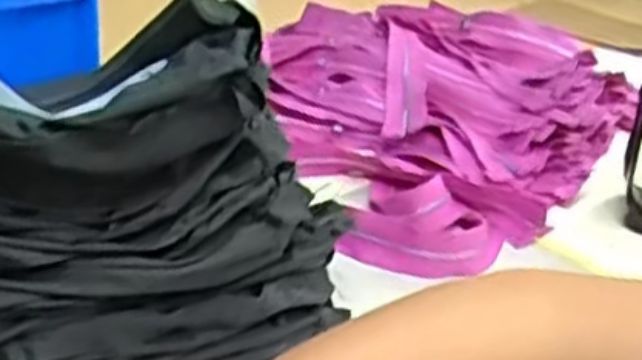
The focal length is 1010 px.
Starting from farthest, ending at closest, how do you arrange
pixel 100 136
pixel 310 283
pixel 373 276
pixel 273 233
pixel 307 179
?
1. pixel 307 179
2. pixel 373 276
3. pixel 310 283
4. pixel 273 233
5. pixel 100 136

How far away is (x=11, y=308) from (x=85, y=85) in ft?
0.499

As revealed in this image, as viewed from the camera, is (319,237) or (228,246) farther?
(319,237)

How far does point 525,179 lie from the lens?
809 mm

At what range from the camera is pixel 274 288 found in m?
0.537

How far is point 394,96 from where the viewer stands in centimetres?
85.8

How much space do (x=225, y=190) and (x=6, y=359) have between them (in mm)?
136

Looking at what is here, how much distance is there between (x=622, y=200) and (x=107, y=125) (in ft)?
1.591

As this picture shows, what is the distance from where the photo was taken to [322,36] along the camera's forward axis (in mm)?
947

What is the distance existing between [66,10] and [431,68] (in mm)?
400

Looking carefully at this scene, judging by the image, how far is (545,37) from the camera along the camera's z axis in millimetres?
1069

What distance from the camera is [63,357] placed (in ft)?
1.584

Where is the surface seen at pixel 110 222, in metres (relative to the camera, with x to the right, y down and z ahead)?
(-0.104, 0.021, 0.497)

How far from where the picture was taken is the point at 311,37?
96.0cm

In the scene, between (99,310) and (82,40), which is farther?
(82,40)

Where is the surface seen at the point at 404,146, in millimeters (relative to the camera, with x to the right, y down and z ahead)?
(68, -27, 827)

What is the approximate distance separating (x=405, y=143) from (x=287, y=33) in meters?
0.220

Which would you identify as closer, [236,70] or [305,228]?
[236,70]

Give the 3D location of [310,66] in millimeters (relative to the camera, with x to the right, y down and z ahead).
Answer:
(-10, -103, 936)

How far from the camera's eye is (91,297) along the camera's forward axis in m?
0.482

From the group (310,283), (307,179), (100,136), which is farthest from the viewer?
(307,179)

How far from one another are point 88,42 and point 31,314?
203mm

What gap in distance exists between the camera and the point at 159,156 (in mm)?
476
